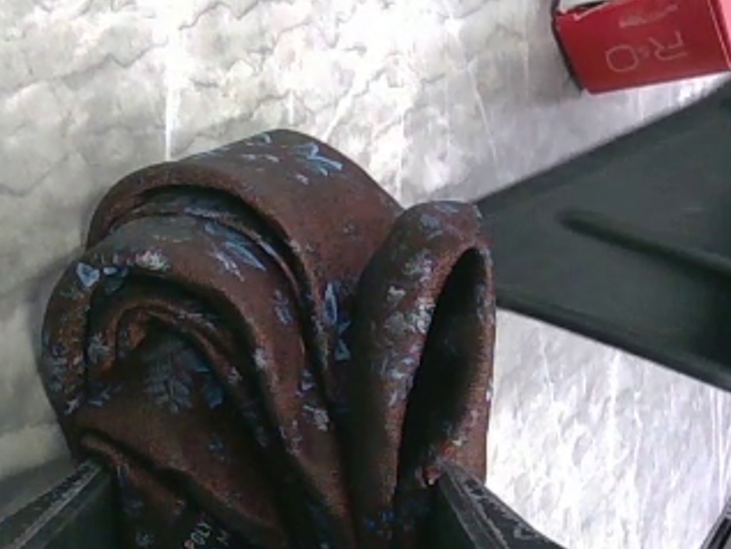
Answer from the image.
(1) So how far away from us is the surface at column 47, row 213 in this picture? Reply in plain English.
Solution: Depth: 0.147 m.
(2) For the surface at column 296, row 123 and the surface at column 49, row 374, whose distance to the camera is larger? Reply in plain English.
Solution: The surface at column 296, row 123 sits farther back.
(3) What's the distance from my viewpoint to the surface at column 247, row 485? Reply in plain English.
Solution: Roughly 0.132 m.
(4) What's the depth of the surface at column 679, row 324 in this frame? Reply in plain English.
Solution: Somewhere near 0.199 m.
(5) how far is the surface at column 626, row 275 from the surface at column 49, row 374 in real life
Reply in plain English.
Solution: Roughly 0.124 m in a straight line.
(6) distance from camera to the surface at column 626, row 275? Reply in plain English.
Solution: Roughly 0.201 m.
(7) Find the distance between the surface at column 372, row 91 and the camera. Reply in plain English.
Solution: Depth: 0.224 m.
